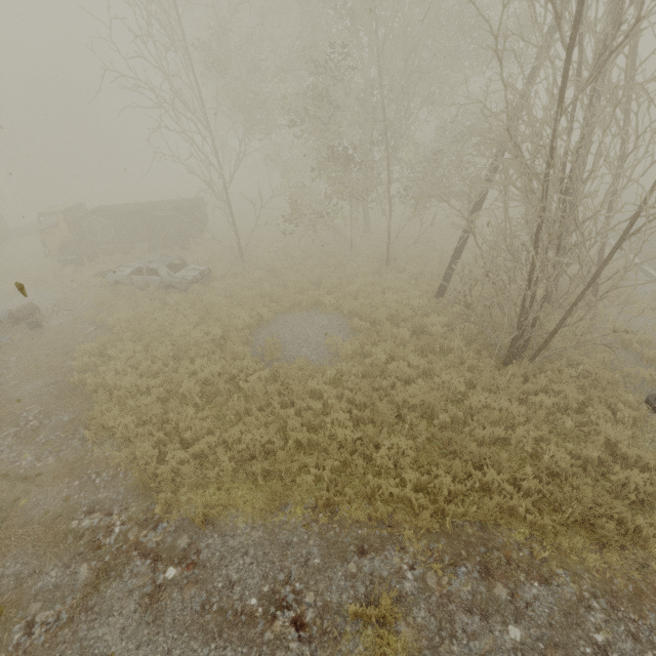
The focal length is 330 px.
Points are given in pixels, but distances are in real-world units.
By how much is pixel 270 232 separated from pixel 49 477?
16121mm

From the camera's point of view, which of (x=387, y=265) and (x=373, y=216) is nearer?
(x=387, y=265)

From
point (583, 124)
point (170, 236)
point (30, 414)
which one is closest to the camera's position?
point (583, 124)

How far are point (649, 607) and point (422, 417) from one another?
13.7ft

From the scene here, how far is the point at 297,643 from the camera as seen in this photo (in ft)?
14.3

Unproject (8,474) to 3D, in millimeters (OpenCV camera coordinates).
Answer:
(-6658, 3046, 6840)

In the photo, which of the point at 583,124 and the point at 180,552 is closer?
the point at 180,552

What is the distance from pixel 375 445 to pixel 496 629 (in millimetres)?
3222

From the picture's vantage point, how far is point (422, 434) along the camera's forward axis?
22.4 feet

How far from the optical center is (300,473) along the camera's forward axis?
6.51 m

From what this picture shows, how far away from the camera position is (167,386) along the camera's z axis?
8336 millimetres

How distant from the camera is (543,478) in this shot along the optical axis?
5.89 metres

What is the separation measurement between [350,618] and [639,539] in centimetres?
471

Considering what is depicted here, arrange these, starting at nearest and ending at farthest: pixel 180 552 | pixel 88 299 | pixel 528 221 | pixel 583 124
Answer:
pixel 180 552
pixel 583 124
pixel 528 221
pixel 88 299

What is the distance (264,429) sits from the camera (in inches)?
280

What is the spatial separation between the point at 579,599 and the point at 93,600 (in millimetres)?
7034

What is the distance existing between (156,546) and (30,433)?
16.2ft

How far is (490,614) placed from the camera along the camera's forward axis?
177 inches

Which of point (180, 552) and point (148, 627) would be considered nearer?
point (148, 627)

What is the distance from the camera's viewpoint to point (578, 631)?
4305 mm

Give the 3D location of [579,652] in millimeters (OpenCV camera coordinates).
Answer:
(3177, 4095, 4141)

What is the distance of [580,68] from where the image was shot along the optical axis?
5.82 meters

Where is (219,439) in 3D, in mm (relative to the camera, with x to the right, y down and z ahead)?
(-2285, 2350, 6930)
